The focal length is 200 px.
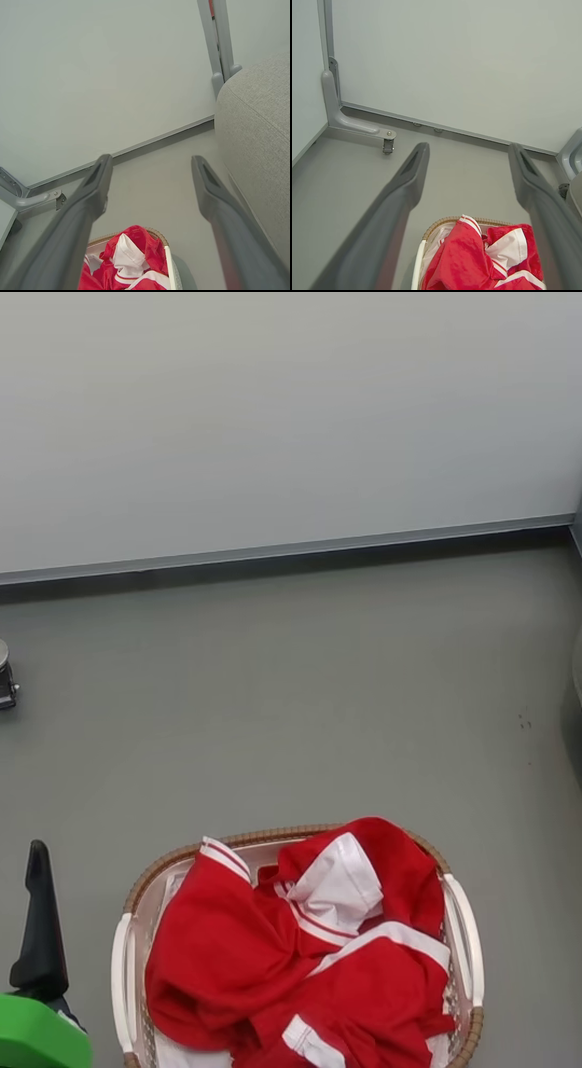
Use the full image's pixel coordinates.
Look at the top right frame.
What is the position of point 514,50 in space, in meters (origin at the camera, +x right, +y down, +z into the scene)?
(0.244, -0.300, 0.584)

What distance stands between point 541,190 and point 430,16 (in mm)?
620

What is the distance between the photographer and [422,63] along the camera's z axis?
64.2cm

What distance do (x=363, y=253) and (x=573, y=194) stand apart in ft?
2.40

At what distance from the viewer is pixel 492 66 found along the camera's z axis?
0.62 m

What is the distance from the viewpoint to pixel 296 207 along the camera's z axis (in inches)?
21.47

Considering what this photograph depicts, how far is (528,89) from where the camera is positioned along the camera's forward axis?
0.66 m

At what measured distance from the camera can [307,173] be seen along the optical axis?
0.62m

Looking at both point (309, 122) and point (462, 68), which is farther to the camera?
point (462, 68)

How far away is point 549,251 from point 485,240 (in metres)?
0.41

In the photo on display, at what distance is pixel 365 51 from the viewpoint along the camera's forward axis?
2.091 ft

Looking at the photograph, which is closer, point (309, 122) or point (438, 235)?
point (438, 235)

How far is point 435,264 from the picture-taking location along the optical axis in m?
0.36

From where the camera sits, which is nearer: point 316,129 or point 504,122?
point 316,129

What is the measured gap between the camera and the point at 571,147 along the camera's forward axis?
31.07 inches

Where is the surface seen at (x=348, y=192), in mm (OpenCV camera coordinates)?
(-253, 136, 603)

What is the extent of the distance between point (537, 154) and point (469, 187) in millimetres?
451
